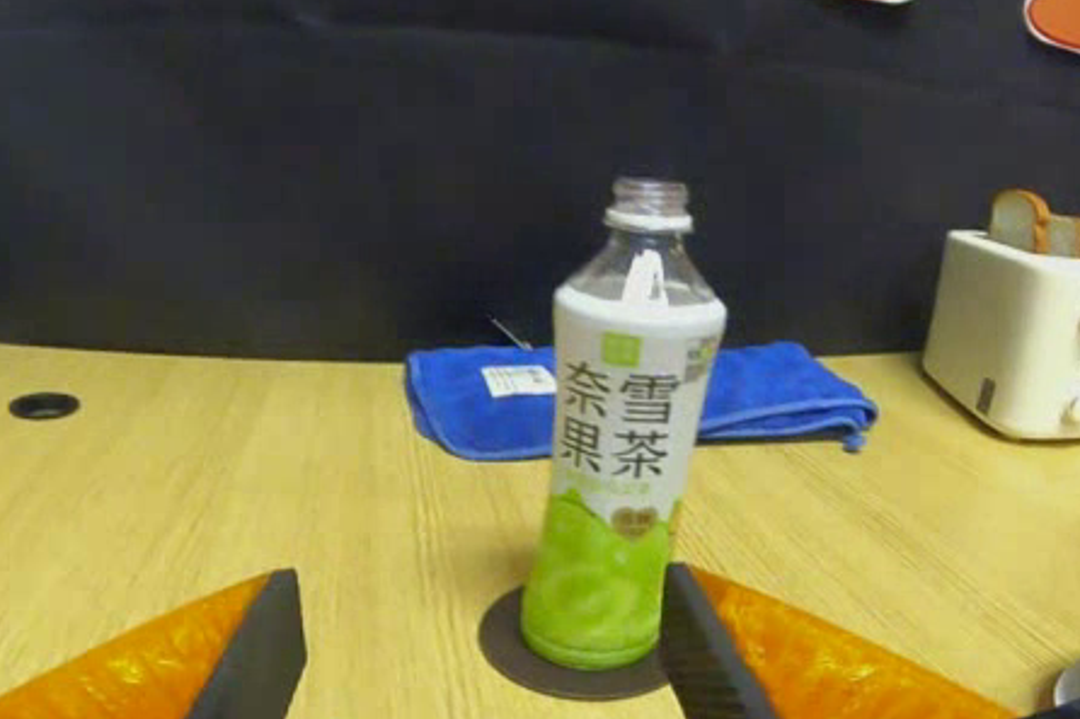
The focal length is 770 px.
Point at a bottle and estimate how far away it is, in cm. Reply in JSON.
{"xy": [625, 436], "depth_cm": 26.4}
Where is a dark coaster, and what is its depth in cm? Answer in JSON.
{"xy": [504, 654], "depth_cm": 31.9}
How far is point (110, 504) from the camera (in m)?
0.42
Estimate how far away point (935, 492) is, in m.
0.48
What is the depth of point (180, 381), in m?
0.62
